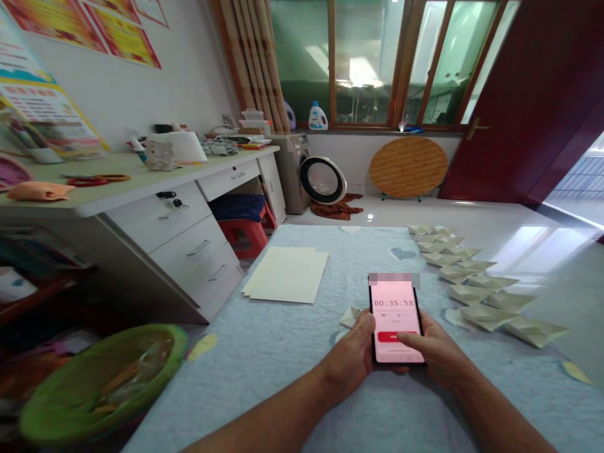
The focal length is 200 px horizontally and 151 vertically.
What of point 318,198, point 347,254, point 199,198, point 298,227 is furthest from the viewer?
point 318,198

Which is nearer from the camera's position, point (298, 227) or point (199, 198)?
point (298, 227)

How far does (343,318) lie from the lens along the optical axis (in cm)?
36.6

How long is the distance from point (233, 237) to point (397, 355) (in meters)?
1.590

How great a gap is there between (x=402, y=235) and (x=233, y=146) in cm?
94.8

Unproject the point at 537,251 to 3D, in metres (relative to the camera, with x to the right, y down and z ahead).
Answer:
(4.392, 0.634, 2.818)

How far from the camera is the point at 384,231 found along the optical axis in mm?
630

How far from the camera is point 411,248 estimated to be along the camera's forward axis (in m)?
0.530

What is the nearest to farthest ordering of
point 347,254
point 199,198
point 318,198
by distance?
1. point 347,254
2. point 199,198
3. point 318,198

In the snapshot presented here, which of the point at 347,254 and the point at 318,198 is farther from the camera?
the point at 318,198

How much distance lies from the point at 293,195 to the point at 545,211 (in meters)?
3.556

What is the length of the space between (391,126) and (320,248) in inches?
82.54

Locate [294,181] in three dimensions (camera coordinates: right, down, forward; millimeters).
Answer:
(-58, -511, 1731)

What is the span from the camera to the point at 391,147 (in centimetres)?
178.3

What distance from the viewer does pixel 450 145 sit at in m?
1.676

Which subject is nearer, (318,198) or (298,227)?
(298,227)

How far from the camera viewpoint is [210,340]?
37.5cm

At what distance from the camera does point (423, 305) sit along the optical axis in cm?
36.3

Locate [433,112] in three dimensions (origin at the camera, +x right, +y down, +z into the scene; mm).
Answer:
(1396, -1645, 1812)

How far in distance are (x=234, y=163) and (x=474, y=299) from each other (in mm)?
1098

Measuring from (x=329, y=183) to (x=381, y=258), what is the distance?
55.11 inches

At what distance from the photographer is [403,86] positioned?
62.15 inches

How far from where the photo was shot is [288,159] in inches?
61.79
